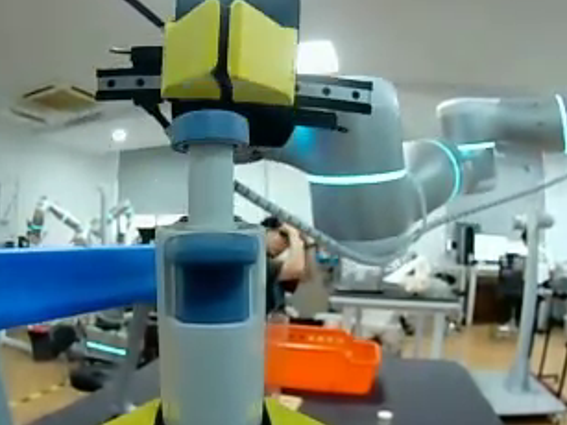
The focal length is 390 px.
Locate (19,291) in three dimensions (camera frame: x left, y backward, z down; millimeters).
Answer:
(216, -266, 62)

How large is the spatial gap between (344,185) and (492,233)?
5684 mm

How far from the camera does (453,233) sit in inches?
209.78

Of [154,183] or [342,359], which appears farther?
[154,183]

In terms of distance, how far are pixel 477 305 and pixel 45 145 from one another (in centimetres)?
647.3

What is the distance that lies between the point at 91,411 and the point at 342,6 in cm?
280.2

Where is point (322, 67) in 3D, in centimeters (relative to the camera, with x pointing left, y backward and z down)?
(-39.5, -346.6, -133.9)

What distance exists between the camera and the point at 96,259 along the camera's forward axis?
14.47 inches

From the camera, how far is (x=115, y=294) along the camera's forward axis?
1.240 feet

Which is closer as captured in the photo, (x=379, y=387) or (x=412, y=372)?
(x=379, y=387)

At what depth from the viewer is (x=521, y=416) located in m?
1.903

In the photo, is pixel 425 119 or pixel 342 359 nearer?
pixel 342 359

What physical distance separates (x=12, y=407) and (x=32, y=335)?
94.8cm

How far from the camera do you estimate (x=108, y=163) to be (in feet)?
20.122

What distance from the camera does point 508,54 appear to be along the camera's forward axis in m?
2.859

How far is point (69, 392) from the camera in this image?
2.079 metres

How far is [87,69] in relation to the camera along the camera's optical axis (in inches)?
126.50
